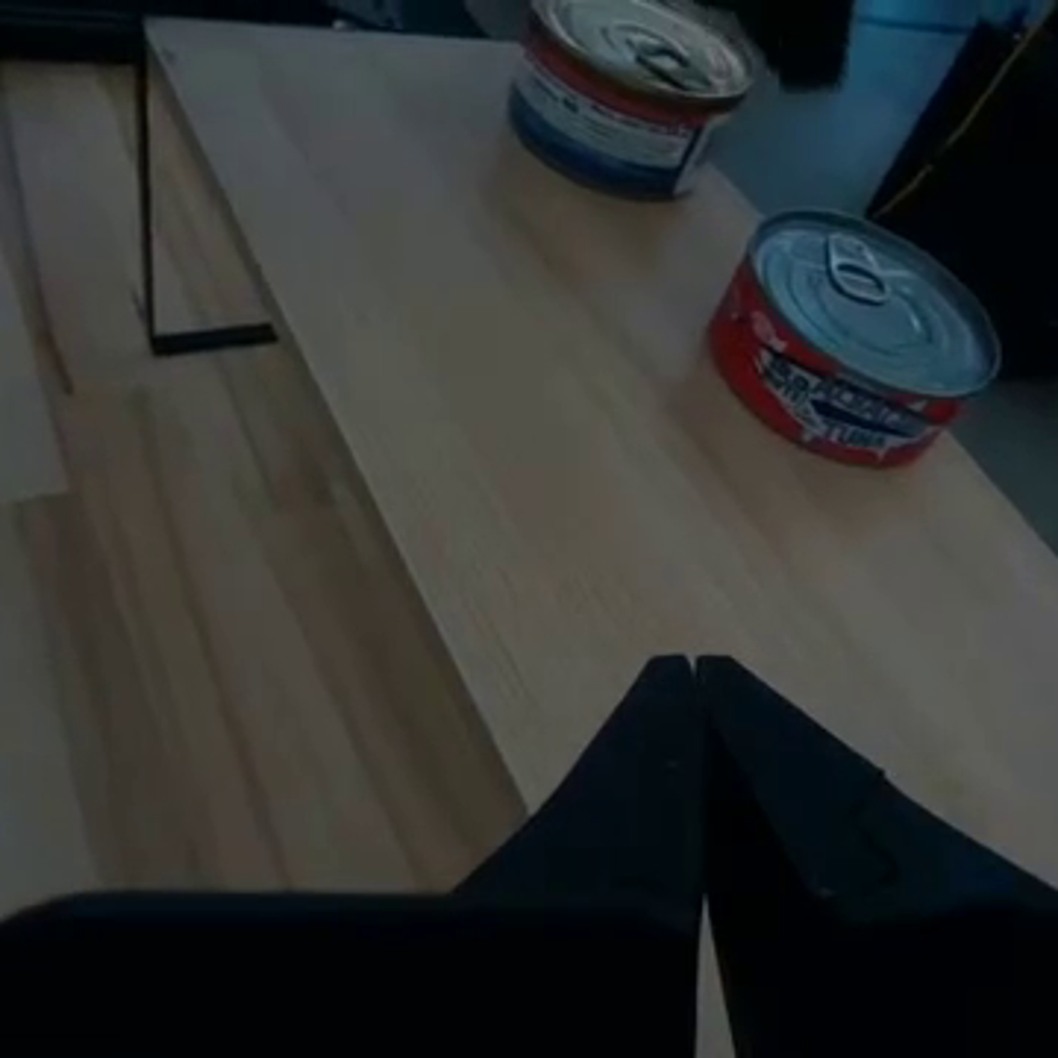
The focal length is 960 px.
Quick check: the red-labelled tin @ (x=856, y=351) wider than 52 millimetres? Answer yes or no. Yes
How far away does the red-labelled tin @ (x=856, y=351) sit from the point where this was shot? (in millimeters) A rough figure will do. 279 millimetres
